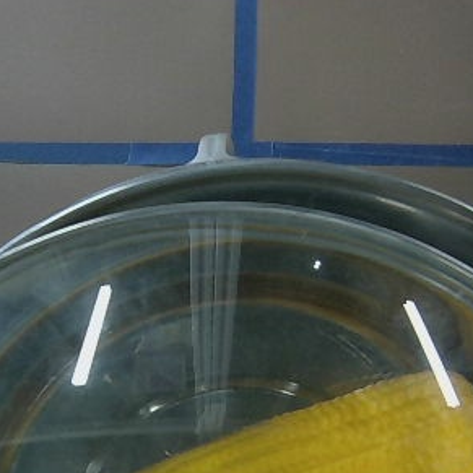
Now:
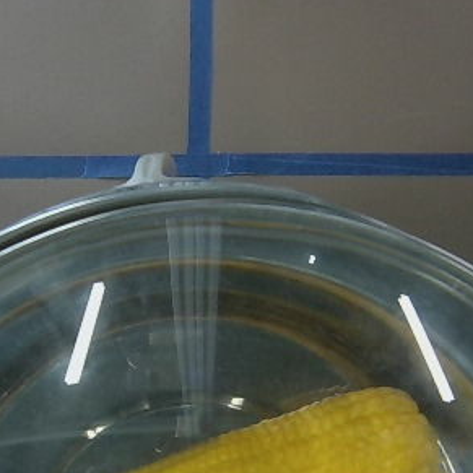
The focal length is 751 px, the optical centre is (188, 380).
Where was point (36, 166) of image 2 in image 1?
[80, 153]
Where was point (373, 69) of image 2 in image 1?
[415, 60]
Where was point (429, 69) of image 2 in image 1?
[471, 61]
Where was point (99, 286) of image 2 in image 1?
moved
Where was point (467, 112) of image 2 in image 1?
out of view
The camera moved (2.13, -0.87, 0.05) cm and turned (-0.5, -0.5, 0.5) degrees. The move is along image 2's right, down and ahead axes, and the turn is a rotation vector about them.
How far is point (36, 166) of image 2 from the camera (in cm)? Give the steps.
Match in image 1: (80, 153)
Lens distortion: small
With the camera's turn undone = (80, 153) rotated by (0.5, 0.5, -0.5) degrees = (84, 147)
Disparity in x = 84 - 36 = 48 px
Pixels from centre = 84 - 188 = -104 px
Depth = (focal length * move right - pixels from centre * move ahead) / disparity = (751 * 2.13 - (-104) * 0.05) / 48 = (1599.63 - (-5.2)) / 48 = 1604.83 / 48 = 33.4 cm
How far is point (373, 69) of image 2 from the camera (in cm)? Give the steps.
Match in image 1: (415, 60)
Lens distortion: small
With the camera's turn undone = (415, 60) rotated by (0.5, 0.5, -0.5) degrees = (420, 49)
Disparity in x = 420 - 373 = 47 px
Pixels from centre = 420 - 188 = 232 px
Depth = (focal length * move right - pixels from centre * move ahead) / disparity = (751 * 2.13 - 232 * 0.05) / 47 = (1599.63 - 11.6) / 47 = 1588.03 / 47 = 33.8 cm
